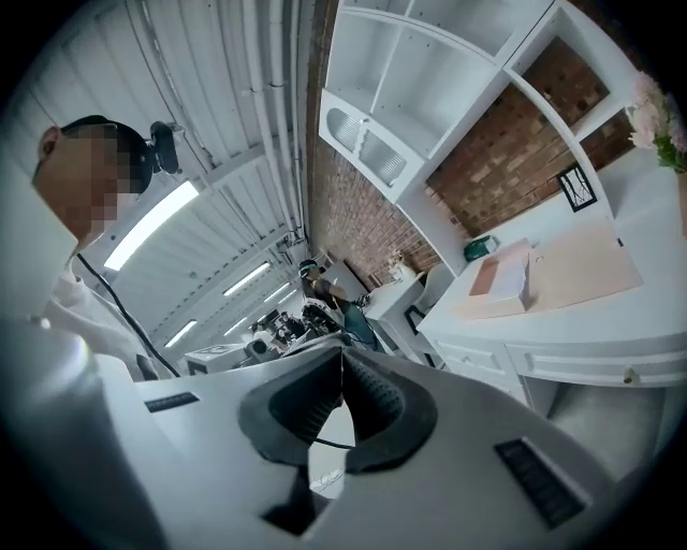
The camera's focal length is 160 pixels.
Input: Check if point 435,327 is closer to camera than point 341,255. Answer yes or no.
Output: Yes.
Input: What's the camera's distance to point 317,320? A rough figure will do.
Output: About 147 cm.
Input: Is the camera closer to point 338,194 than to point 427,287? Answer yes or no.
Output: No.
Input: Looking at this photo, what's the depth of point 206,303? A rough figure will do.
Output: About 299 cm.
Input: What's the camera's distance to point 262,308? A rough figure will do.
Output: About 407 cm.
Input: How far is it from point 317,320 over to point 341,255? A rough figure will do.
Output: About 162 cm.
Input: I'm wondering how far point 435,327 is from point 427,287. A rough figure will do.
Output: About 72 cm.
